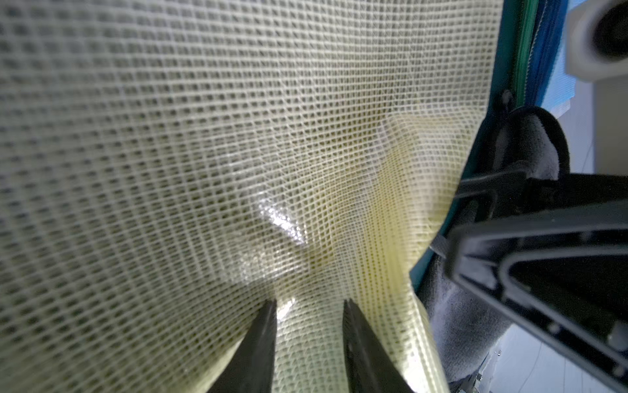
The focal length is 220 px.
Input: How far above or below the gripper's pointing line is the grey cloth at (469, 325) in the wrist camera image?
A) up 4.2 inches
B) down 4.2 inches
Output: B)
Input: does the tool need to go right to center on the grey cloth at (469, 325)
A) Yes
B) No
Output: A)
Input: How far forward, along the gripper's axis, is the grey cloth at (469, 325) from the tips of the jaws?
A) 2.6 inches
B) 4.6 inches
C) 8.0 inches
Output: A)
